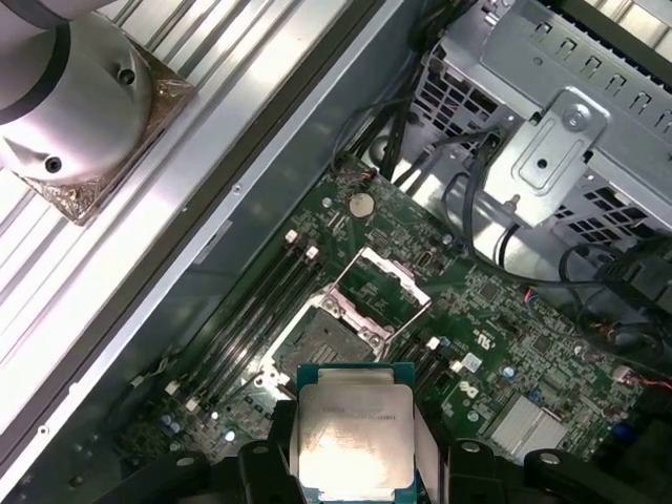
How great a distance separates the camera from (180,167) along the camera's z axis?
0.366m

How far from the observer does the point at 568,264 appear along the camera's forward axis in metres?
0.345

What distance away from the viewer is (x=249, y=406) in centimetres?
32.2

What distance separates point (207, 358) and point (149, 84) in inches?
9.37

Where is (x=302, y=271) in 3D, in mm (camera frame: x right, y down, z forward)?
(-24, 12, 331)

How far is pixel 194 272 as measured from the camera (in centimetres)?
23.7

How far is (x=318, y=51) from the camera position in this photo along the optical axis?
19.2 cm

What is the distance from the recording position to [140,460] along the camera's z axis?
323 millimetres

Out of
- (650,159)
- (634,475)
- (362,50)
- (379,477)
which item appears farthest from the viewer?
(634,475)

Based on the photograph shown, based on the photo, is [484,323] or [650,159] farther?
[484,323]

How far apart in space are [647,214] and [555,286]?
0.080m

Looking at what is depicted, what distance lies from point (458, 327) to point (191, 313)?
0.204 meters

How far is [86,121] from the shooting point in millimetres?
307

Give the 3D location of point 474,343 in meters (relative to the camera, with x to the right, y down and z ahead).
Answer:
(0.111, 0.069, 0.328)

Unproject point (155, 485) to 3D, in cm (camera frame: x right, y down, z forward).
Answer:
(-4.1, 5.3, 9.5)

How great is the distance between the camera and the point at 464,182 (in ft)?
1.150

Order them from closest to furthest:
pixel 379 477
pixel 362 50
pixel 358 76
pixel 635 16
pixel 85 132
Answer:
pixel 379 477 < pixel 362 50 < pixel 358 76 < pixel 85 132 < pixel 635 16

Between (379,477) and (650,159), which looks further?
(650,159)

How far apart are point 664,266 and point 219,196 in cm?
26.7

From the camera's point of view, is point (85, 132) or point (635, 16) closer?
point (85, 132)

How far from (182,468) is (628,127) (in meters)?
0.300

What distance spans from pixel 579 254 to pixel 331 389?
286 millimetres

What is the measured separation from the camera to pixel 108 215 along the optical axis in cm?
36.4
